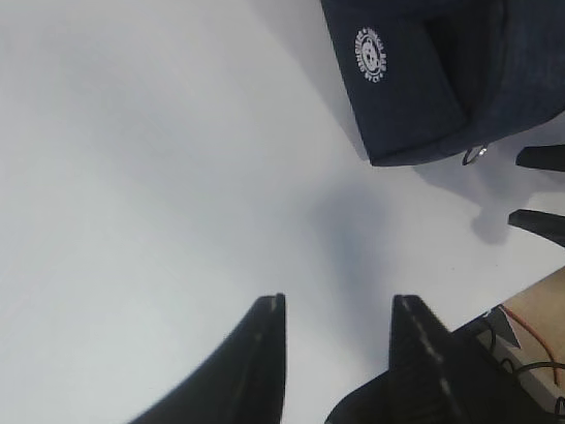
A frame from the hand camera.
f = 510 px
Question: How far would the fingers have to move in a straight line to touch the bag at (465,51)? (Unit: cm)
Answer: Roughly 18 cm.

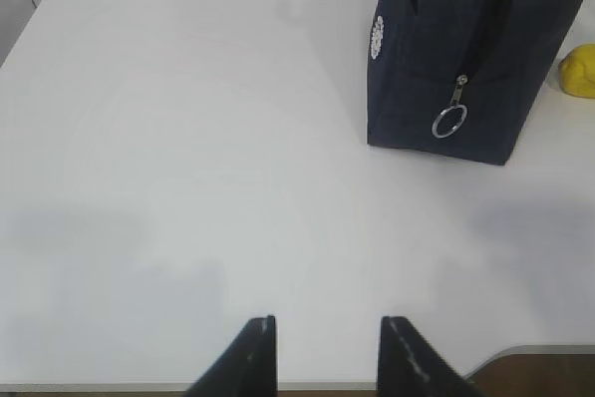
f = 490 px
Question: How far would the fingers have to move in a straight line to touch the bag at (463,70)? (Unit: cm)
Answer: Roughly 20 cm.

